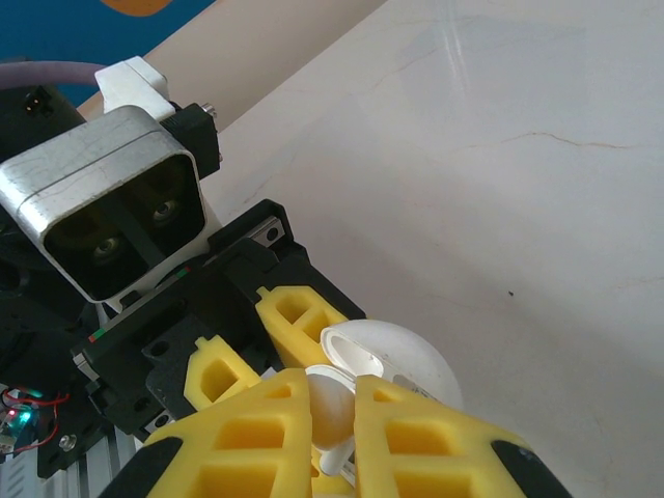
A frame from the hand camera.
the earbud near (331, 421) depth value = 9.1 centimetres.
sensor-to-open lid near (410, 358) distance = 10.9 centimetres.
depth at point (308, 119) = 51.2 centimetres.
